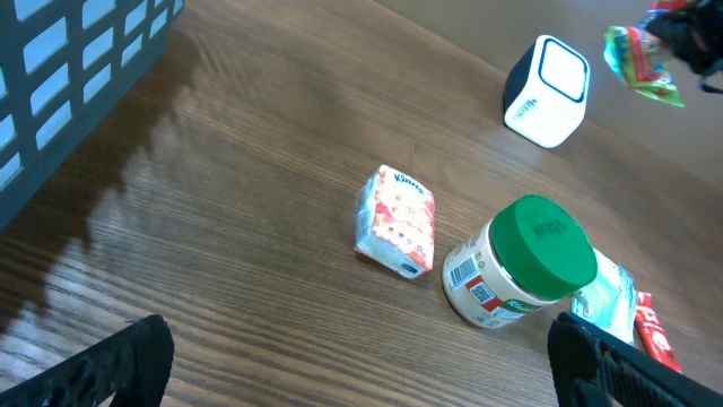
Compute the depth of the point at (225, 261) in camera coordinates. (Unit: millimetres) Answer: 222 mm
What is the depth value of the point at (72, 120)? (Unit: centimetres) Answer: 18.6 cm
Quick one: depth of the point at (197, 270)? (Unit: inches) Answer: 8.3 in
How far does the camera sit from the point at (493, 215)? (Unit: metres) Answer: 0.361 m
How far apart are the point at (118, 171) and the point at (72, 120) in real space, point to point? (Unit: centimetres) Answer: 4.6 cm
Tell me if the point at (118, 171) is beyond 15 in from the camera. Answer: Nope
